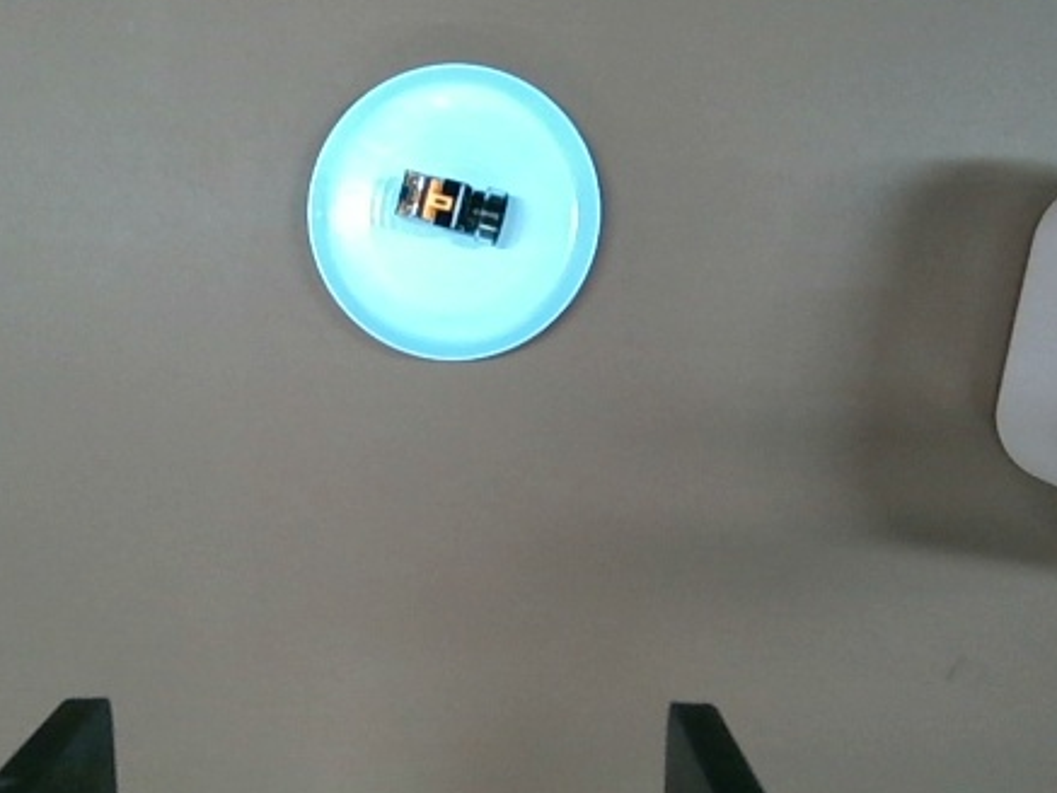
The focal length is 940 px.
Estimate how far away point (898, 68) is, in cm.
59.0
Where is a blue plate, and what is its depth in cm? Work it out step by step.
Location: (439, 293)
Edges: (453, 66), (453, 359)
Apparent size = 359 - 66 = 293 px
Physical size ~ 18.4 cm
Depth = focal length * physical size / apparent size = 940 * 18.4 / 293 = 59.0 cm
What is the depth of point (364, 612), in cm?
64.6
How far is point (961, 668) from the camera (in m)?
0.637
